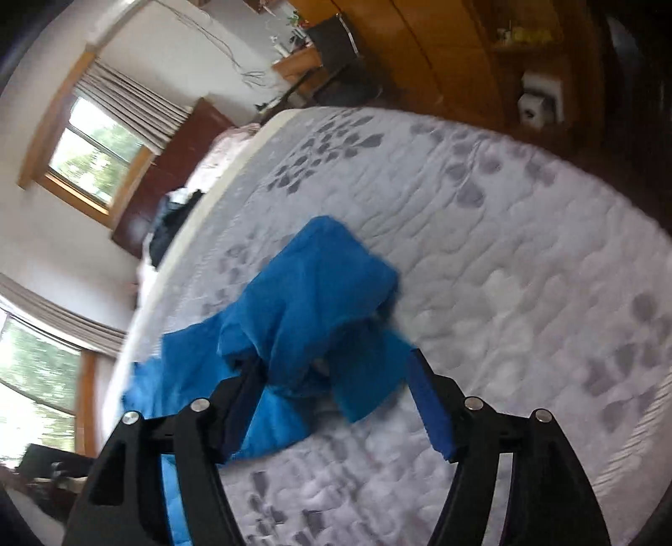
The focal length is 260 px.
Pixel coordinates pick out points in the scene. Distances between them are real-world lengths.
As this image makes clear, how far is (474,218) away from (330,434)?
0.18 metres

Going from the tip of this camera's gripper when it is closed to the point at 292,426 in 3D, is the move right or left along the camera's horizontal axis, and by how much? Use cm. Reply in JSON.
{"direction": "left", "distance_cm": 3.3}

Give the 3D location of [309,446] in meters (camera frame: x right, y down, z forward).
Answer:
(-0.019, 0.116, 0.161)

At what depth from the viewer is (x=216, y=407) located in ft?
0.24

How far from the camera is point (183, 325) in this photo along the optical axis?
1.144 ft

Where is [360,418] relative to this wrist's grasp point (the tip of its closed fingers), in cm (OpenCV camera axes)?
(1.4, 4.3, 1.4)

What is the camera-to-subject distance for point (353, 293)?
156 millimetres

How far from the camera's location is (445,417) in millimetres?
68

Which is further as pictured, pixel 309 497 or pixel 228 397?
pixel 309 497

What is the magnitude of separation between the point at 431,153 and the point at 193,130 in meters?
2.70

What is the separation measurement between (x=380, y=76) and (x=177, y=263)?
1464 mm

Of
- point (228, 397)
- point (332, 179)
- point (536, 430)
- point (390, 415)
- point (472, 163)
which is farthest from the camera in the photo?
point (332, 179)

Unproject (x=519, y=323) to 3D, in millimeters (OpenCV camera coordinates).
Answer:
(104, 20, 118)

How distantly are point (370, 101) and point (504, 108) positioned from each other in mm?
804

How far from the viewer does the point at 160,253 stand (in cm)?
68.3

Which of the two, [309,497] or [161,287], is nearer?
[309,497]

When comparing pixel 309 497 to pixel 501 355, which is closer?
pixel 501 355

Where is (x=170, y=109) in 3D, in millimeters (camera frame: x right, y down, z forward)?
(-1600, -1722, 1662)

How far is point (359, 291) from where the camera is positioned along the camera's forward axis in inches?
6.21

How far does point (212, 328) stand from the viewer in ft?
0.81

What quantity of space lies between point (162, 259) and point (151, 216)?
2.17 meters

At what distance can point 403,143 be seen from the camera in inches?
8.57

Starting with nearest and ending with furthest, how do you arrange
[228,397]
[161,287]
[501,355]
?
[228,397]
[501,355]
[161,287]

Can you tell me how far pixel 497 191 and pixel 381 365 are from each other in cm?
14.7

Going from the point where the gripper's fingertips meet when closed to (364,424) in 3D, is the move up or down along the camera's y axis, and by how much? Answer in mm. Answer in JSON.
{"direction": "down", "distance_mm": 51}

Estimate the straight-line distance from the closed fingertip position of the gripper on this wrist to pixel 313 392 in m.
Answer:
0.05

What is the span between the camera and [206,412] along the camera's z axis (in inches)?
2.63
